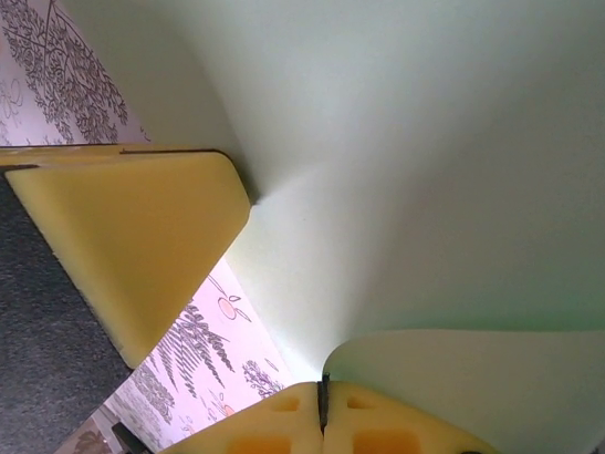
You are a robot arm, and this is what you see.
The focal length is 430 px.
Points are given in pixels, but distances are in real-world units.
Prompt: what is distance between the point at (204,20) and the point at (252,58)
Response: 1.4 centimeters

Prompt: How far back from the lens is the point at (128,390)?
Options: 32.6 centimeters | 18.5 centimeters | 10.4 centimeters
Response: 32.6 centimeters

Prompt: I want to know how far the point at (361,316) is from the camera.
Options: 2.3 centimeters | 1.1 centimeters | 4.4 centimeters | 8.7 centimeters
Response: 8.7 centimeters

Prompt: ok so the point at (153,144) and the point at (204,20), which one is further away from the camera in this shot
Options: the point at (204,20) | the point at (153,144)
Response: the point at (153,144)

Prompt: Give the depth of the point at (252,58) relative to the camera.
Options: 16.4 centimeters | 7.7 centimeters | 3.6 centimeters | 34.8 centimeters
Response: 7.7 centimeters

Prompt: Judge whether the point at (457,408) lies more than 3.5 centimeters away from the camera.
Options: No | Yes
Response: Yes

Prompt: Find the depth of the point at (239,445).
Options: 6.9 centimeters | 21.5 centimeters | 37.9 centimeters | 12.2 centimeters
Response: 6.9 centimeters

Prompt: Checking: how far is the point at (239,445) from the point at (361,316)?
Options: 2.1 centimeters | 5.3 centimeters | 3.3 centimeters
Response: 3.3 centimeters

